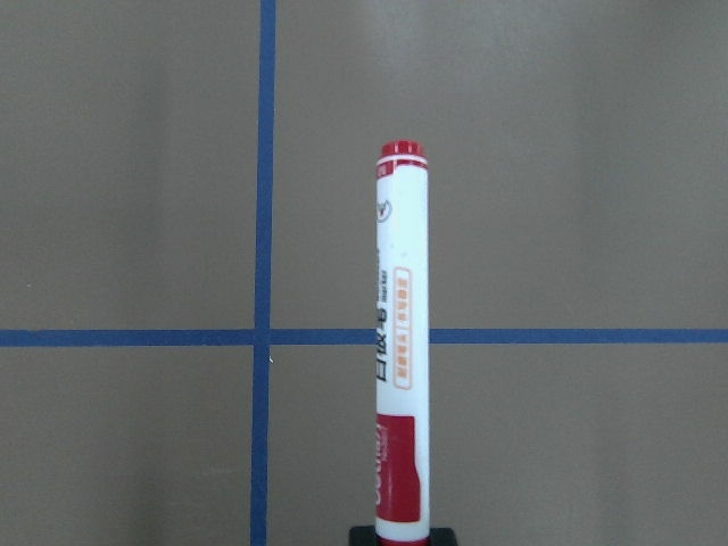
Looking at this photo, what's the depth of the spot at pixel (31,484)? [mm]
315 millimeters.
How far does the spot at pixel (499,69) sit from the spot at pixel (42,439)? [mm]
386 millimeters.
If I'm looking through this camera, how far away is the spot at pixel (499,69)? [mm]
378 millimeters.
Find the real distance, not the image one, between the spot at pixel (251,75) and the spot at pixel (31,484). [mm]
290 millimeters.
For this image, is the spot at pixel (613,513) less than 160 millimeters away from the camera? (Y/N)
N.
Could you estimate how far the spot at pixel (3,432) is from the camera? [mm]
315 millimeters.
